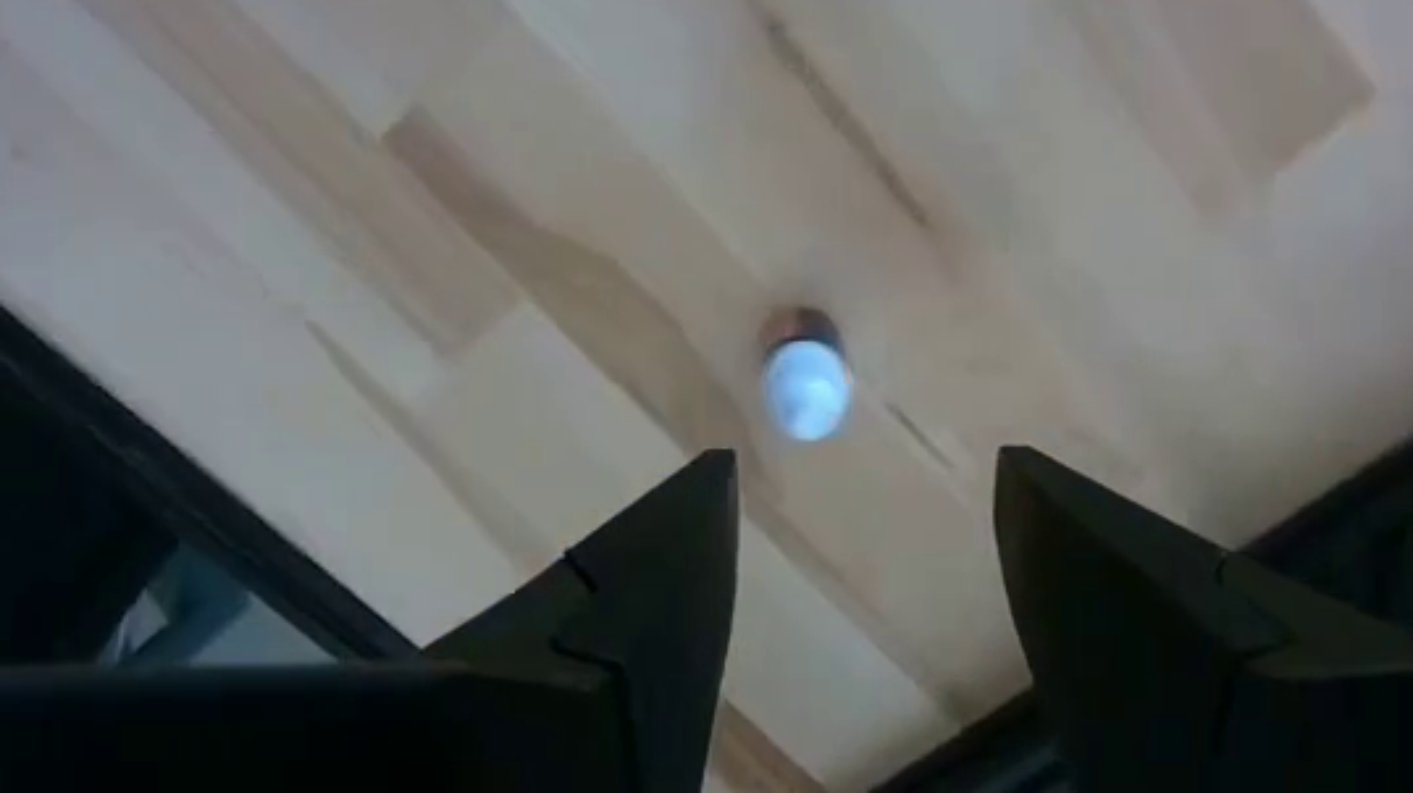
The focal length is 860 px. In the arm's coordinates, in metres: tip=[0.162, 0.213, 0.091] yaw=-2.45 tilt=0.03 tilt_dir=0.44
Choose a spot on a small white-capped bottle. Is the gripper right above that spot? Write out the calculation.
Small white-capped bottle: pixel (804, 387)
Where the gripper would land: (862, 278)
Error right in the picture ≈ -0.012 m
Error up in the picture ≈ -0.013 m
Picture right, in the arm's axes = (cos(yaw), sin(yaw)) = (cos(-2.45), sin(-2.45)) = (-0.770, -0.638)
Picture up, in the arm's axes = (-sin(yaw), cos(yaw)) = (0.638, -0.770)
Move = error right × picture right + error up × picture up = -0.012 × (-0.770, -0.638) + (-0.013) × (0.638, -0.770) = (0.001, 0.018) m
Goal = tip + move = (0.162, 0.213) + (0.001, 0.018) = (0.163, 0.231) m
Distance to move = √(0.001² + 0.018²) = 0.018 m
Lined up (within 0.02 m)? 0.018 < 0.02, so yes
